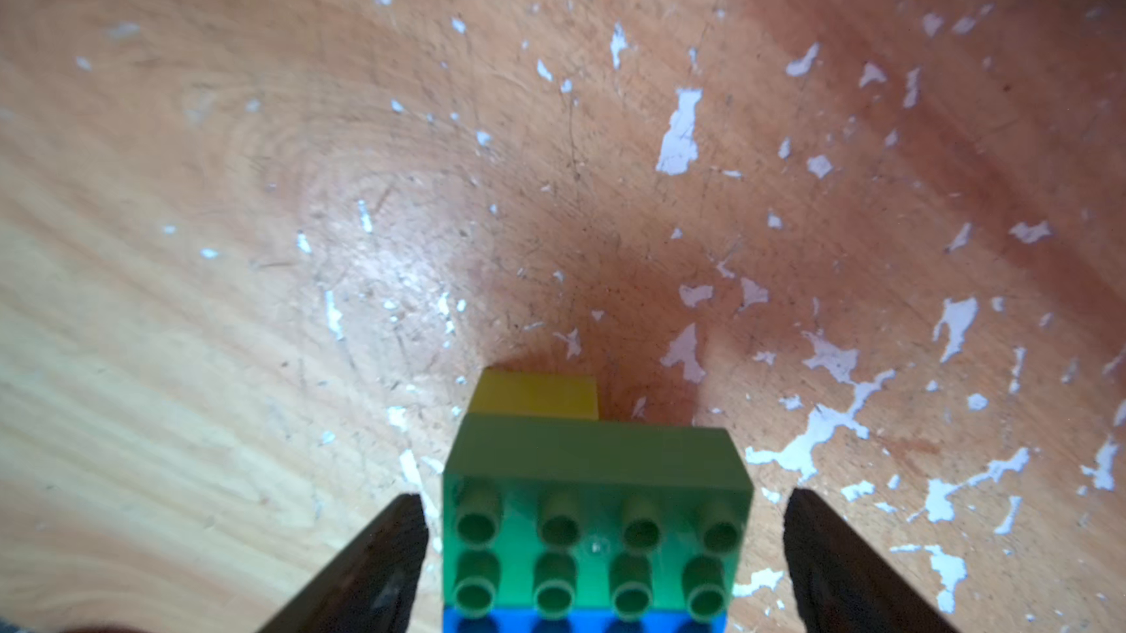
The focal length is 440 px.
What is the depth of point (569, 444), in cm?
9.5
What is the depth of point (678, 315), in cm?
12.2
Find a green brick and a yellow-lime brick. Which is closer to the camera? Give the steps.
Green brick: at (597, 534), depth ≈ 8.9 cm
Yellow-lime brick: at (537, 394), depth ≈ 11.3 cm
Compare the depths: 8.9 < 11.3
Closer to the camera: green brick
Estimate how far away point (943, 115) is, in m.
0.113
